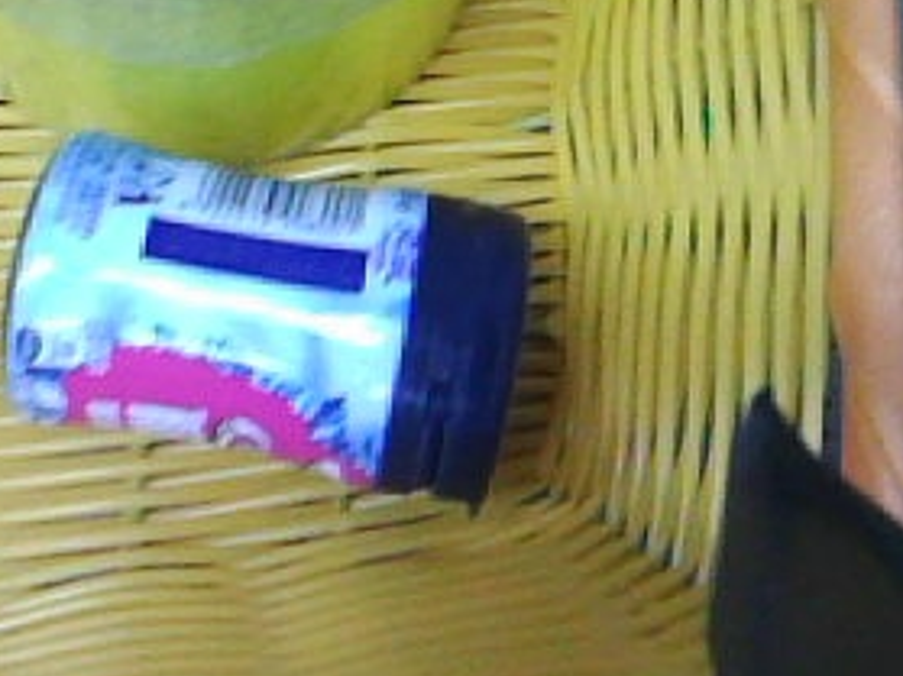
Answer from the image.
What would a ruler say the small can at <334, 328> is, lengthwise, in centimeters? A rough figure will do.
approximately 8cm
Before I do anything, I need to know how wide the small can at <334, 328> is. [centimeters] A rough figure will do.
approximately 4cm
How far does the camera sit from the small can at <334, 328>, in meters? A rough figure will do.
approximately 0.24m
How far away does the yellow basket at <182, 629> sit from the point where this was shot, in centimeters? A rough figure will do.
approximately 24cm
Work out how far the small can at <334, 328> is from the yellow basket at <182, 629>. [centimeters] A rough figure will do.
approximately 5cm
